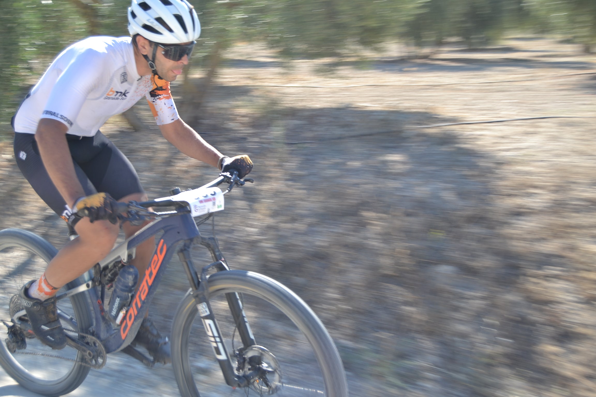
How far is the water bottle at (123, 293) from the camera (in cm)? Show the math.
Endpoints: (132, 265), (115, 321)
Actual span ≈ 31.4 cm
Apparent span = √((132 − 115)² + (321 − 265)²) = 59 px
Focal length ≈ 500 px
Distance from the camera = focal length × actual span / apparent span = 500 × 31.4 / 59 = 266.1 cm
